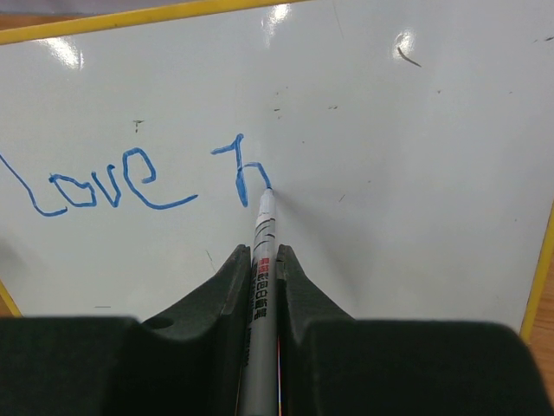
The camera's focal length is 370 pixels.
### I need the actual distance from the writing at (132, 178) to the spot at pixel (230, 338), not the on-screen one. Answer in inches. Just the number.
5.8

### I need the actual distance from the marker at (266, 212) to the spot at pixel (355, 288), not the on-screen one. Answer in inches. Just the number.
3.3

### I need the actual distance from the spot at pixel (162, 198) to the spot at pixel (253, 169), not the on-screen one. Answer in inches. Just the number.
2.2

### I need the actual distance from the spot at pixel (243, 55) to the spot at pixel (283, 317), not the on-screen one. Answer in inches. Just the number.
4.9

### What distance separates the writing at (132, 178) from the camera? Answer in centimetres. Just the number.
20.4

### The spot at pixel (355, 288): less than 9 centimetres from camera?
No

